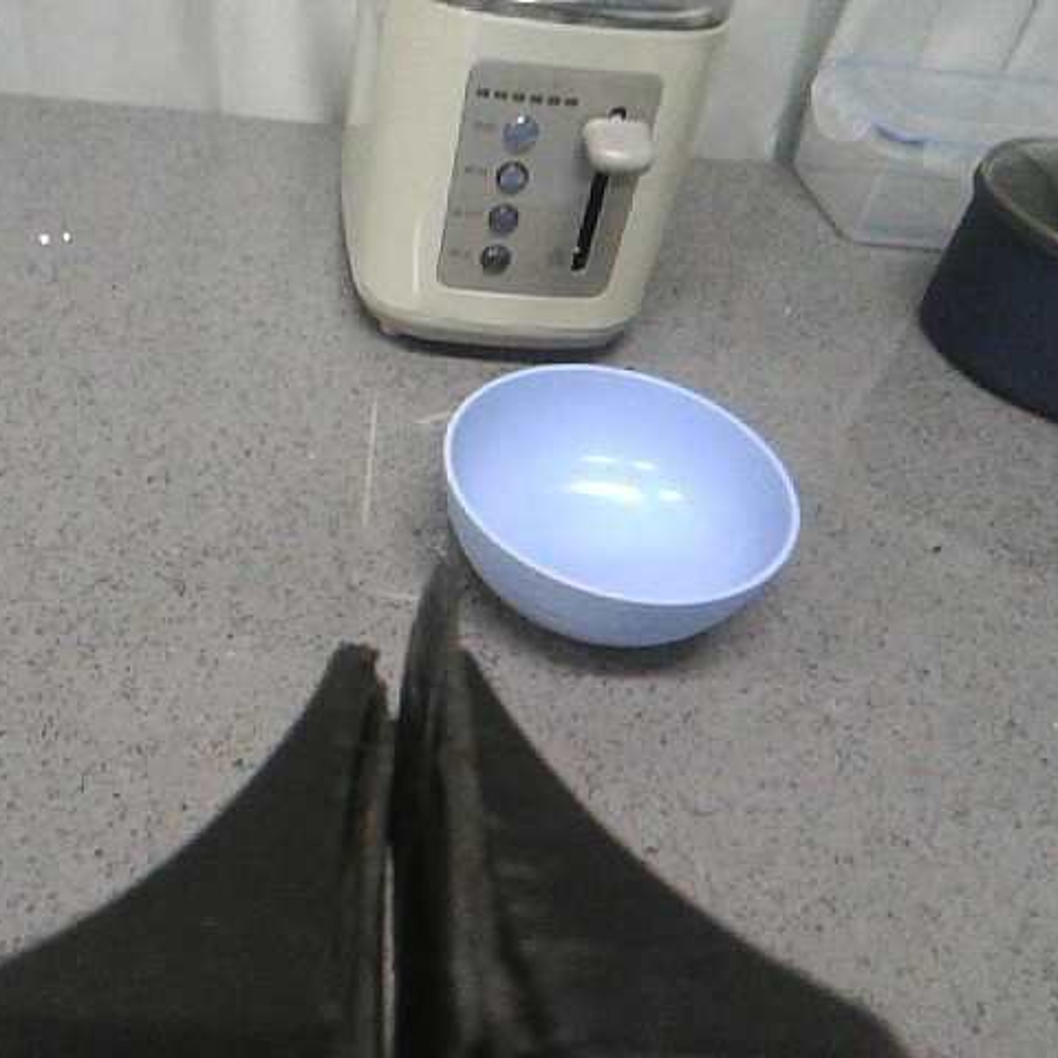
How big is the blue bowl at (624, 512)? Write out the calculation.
Physical span ≈ 13.1 cm
Edge pixels: (450, 505), (796, 505)
Span in the image = 796 - 450 = 346 px
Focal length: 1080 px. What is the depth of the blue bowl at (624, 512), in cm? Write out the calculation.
Distance = focal length · physical span / span in the image = 1080 · 13.1 / 346 = 40.9 cm
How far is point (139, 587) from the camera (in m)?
0.407
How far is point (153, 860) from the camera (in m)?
0.329
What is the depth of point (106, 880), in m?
0.323
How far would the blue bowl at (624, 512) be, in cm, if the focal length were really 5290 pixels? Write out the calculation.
Distance = focal length · physical span / span in the image = 5290 · 13.1 / 346 = 200.3 cm
